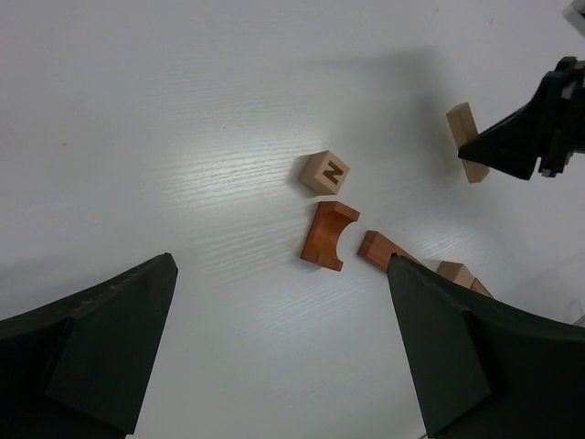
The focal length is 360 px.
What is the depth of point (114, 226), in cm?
26.7
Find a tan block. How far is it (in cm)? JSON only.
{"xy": [460, 118], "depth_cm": 40.6}
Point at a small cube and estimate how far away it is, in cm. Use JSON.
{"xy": [324, 174], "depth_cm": 32.0}
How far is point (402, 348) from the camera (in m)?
0.412
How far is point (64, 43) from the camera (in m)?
0.248
